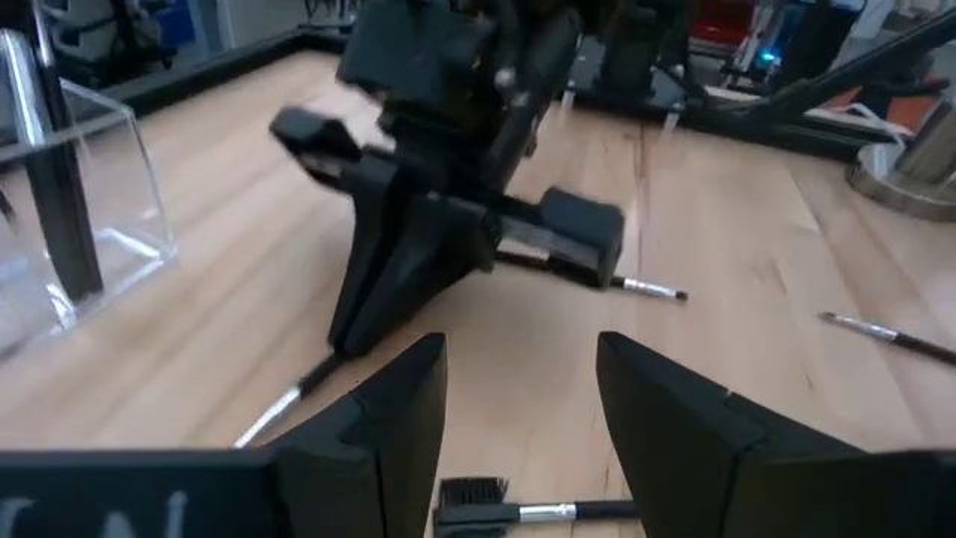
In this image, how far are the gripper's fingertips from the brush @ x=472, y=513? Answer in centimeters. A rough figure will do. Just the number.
9
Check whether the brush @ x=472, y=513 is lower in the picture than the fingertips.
yes
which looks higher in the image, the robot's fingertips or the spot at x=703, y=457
the robot's fingertips
